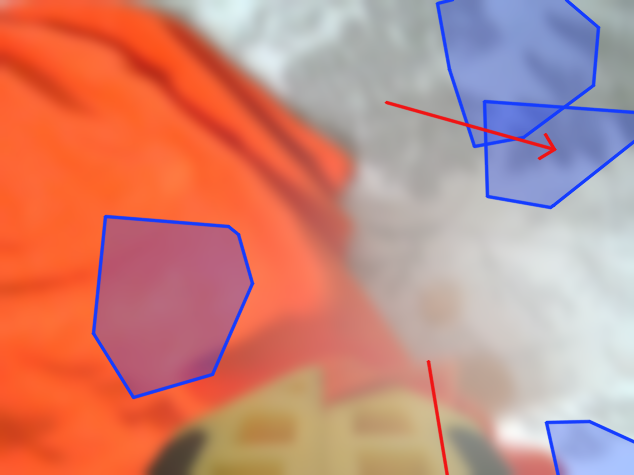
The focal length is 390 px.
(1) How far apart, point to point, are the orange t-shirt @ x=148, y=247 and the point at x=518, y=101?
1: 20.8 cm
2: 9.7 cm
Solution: 1: 20.8 cm
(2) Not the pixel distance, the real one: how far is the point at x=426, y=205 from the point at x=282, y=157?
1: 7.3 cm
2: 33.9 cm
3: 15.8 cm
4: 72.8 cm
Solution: 1: 7.3 cm
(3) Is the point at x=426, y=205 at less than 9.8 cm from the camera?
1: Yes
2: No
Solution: 2: No
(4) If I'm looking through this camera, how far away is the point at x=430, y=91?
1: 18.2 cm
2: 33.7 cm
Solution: 1: 18.2 cm
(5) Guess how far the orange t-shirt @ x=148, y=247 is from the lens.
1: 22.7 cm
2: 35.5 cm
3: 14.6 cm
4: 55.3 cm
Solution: 1: 22.7 cm
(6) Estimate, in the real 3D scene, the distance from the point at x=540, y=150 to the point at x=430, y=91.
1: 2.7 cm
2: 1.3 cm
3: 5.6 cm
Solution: 3: 5.6 cm
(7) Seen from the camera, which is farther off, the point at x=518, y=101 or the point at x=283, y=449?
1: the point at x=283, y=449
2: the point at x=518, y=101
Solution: 2: the point at x=518, y=101
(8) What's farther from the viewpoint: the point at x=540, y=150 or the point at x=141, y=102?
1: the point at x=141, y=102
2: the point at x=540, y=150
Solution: 1: the point at x=141, y=102
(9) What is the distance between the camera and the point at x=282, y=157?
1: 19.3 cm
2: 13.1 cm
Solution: 1: 19.3 cm
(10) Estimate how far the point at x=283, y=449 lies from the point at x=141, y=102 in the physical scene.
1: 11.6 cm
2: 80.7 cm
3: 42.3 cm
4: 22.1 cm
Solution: 4: 22.1 cm
